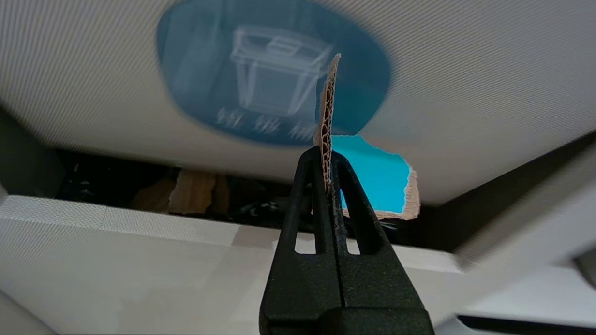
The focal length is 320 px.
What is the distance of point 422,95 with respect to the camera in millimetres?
119

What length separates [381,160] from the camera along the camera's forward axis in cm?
15.0

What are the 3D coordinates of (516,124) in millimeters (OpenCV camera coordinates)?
(91, -18, 132)

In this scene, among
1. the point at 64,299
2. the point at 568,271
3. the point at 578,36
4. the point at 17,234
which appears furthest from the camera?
the point at 568,271

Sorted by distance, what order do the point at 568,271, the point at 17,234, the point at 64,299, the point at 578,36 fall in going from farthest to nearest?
the point at 568,271, the point at 64,299, the point at 17,234, the point at 578,36

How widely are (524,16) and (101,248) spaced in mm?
221

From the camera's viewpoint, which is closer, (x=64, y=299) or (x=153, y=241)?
(x=153, y=241)

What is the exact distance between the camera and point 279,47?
0.339 feet

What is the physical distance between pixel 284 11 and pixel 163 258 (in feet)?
0.54

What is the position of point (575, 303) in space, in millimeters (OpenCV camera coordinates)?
(323, 159, 366)

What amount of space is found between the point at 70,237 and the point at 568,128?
25.0cm

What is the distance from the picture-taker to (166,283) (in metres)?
0.22

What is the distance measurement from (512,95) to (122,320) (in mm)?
331

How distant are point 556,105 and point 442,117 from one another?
42 mm

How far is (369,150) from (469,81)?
5.2cm

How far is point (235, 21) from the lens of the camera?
95 millimetres

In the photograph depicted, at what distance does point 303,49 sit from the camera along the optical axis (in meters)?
0.10

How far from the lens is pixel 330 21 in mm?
95

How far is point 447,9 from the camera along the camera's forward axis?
0.303 ft

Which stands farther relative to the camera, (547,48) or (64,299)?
(64,299)

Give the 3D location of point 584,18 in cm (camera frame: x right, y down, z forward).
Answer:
(8.5, -4.4, 9.6)

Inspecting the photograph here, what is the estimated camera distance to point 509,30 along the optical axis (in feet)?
0.32

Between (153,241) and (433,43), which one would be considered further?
(153,241)
